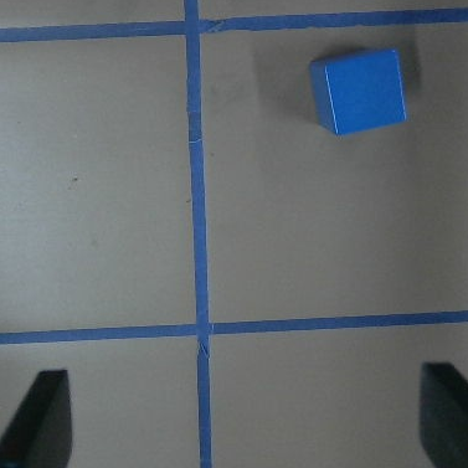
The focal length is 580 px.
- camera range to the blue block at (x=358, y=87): 38.2 centimeters
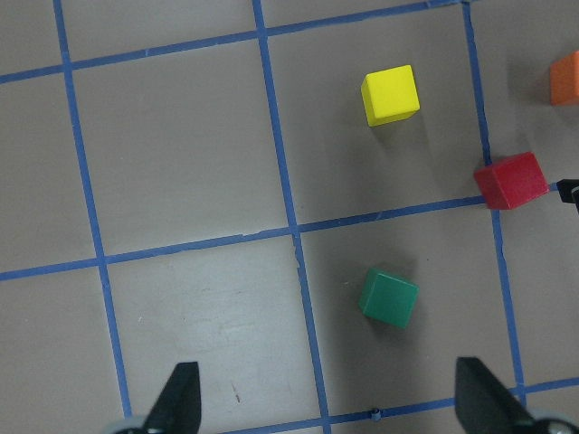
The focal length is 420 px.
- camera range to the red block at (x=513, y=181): 45.1 centimeters
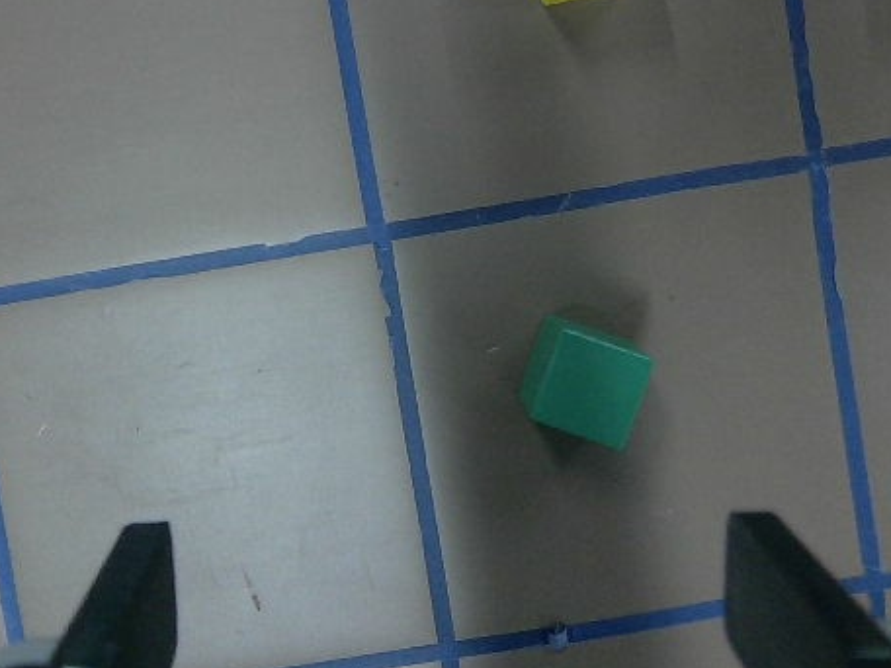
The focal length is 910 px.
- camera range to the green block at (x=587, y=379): 44.8 centimeters
